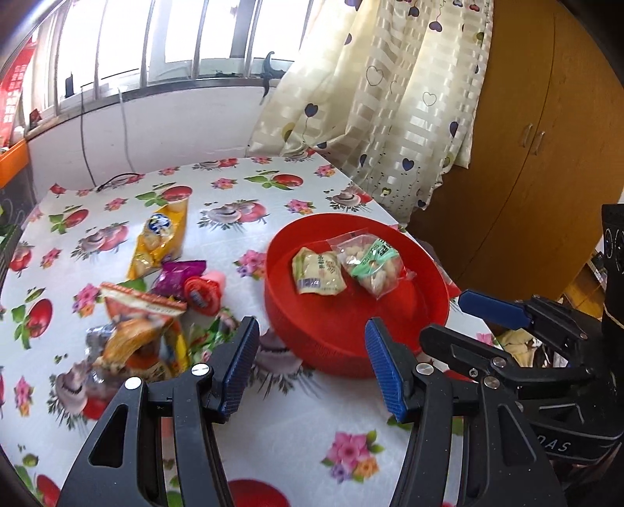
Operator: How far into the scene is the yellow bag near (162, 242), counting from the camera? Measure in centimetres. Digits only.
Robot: 24.6
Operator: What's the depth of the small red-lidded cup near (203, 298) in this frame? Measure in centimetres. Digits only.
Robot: 22.9
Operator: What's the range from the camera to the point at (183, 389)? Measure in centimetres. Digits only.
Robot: 6.3
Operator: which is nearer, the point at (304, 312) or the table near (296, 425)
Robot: table near (296, 425)
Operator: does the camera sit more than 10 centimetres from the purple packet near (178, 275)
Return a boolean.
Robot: true
